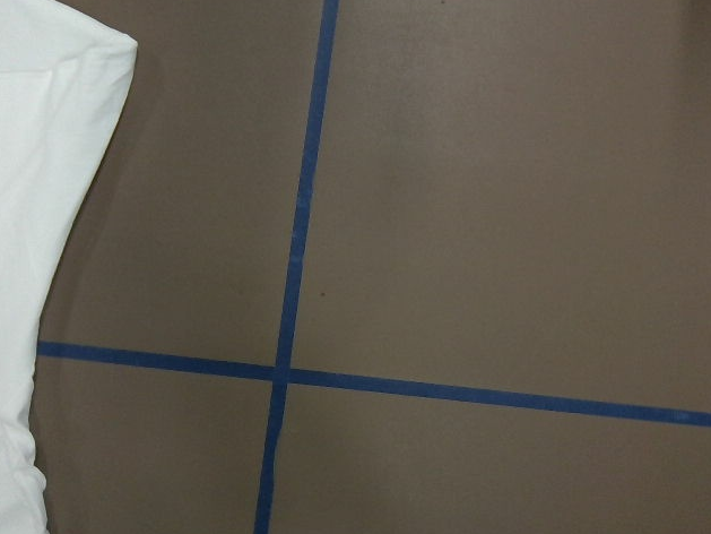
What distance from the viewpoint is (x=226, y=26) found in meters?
0.35

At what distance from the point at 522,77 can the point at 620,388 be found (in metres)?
0.23

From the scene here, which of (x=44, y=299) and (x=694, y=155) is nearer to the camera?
(x=44, y=299)

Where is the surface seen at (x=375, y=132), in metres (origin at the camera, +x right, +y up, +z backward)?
(0.014, 0.091, -0.353)

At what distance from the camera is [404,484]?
355 millimetres

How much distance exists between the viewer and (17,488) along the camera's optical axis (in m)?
0.34

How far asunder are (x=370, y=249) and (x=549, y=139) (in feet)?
0.48

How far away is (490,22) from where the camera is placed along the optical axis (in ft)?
1.17

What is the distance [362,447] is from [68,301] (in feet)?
0.71

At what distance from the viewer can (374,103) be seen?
35.3 cm

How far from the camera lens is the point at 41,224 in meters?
0.34

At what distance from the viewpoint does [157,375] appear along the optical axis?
346mm

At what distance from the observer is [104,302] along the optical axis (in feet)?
1.13

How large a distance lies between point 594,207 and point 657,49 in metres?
0.12

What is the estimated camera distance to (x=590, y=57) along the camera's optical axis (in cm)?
36.1

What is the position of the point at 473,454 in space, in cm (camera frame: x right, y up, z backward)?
(8.0, -12.8, -35.7)

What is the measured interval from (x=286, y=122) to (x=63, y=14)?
163 millimetres

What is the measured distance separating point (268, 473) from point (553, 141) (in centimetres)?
29.7

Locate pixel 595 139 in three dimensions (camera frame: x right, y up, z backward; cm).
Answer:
(16.6, 8.8, -36.1)

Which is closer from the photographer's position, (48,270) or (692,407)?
(48,270)
